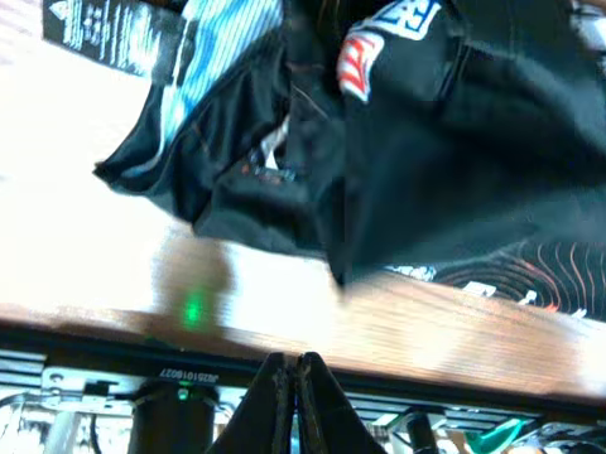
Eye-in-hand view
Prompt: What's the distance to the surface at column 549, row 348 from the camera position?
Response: 15.7 inches

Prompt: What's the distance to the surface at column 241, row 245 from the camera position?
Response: 9.6 inches

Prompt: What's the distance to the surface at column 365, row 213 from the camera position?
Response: 8.5 inches

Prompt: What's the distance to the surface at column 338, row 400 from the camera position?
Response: 2.8 inches

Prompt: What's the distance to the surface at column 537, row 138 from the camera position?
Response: 8.6 inches

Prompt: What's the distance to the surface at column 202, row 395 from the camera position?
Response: 12.9 inches

